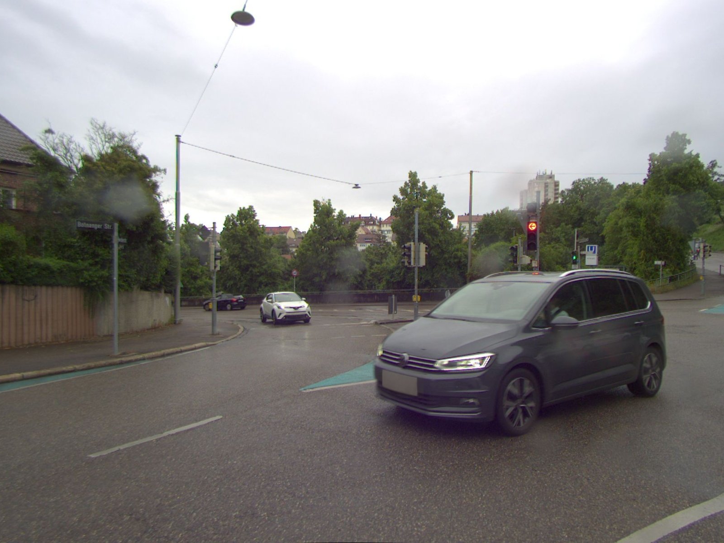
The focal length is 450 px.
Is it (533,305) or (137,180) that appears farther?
(137,180)

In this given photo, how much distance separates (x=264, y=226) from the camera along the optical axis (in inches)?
1877

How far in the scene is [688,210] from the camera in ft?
116

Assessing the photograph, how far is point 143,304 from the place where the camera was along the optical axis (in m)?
17.1

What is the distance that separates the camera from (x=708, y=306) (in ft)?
64.8

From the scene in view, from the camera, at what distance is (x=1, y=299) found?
11262mm

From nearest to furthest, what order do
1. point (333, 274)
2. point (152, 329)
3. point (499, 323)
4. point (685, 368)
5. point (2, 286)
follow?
point (499, 323)
point (685, 368)
point (2, 286)
point (152, 329)
point (333, 274)

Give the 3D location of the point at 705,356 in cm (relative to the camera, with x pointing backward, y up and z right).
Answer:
(-895, -162, 682)

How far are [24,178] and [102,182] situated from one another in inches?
386

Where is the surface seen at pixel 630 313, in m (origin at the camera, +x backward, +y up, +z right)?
(-5.81, -0.52, 3.46)

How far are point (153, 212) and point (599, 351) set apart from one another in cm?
1404

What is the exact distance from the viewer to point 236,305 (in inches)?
1497

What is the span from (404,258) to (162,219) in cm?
885

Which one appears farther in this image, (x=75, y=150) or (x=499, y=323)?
(x=75, y=150)

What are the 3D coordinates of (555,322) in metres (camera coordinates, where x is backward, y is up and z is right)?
(-5.00, -0.55, 2.16)

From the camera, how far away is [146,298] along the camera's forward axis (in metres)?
17.3

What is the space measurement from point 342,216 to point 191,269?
1875 cm

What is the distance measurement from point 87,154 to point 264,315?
1192cm

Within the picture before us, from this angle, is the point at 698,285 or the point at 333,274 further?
the point at 333,274

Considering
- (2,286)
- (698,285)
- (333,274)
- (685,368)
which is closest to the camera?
(685,368)

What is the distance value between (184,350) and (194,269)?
39979mm

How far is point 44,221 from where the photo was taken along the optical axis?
1964 cm

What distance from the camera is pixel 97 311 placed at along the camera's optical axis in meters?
14.4
